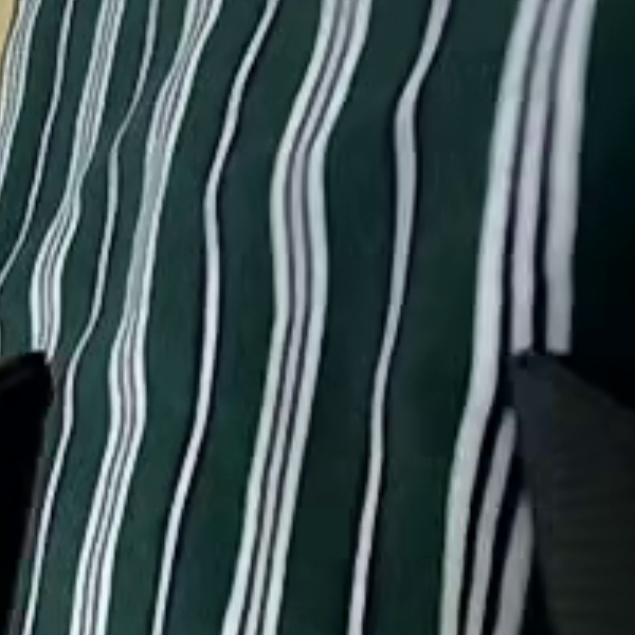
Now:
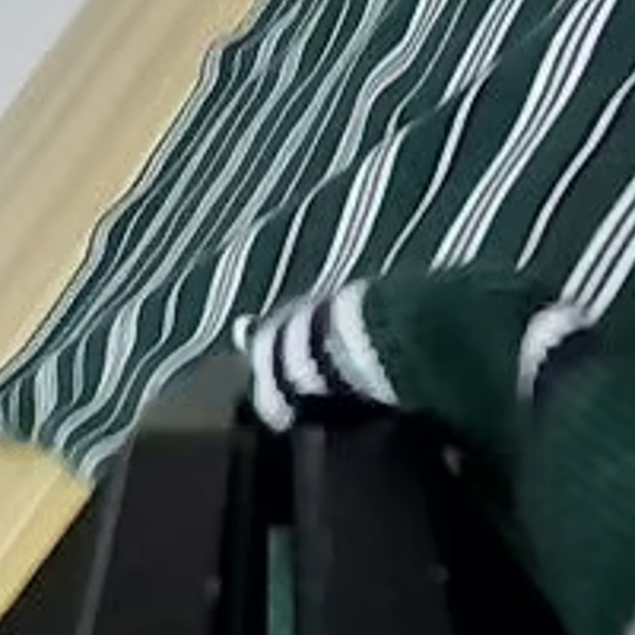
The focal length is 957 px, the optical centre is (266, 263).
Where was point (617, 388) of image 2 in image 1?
on the gripper
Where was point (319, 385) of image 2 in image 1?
moved
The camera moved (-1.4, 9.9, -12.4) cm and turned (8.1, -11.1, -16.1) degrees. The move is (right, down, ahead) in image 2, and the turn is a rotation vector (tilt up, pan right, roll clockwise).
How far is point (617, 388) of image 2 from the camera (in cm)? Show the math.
Match in image 1: it moves with the camera, so can't triangulate
Estimated depth ≈ 6.9 cm
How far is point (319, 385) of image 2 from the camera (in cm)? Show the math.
Match in image 1: it moved, so can't triangulate
Estimated depth ≈ 7.9 cm
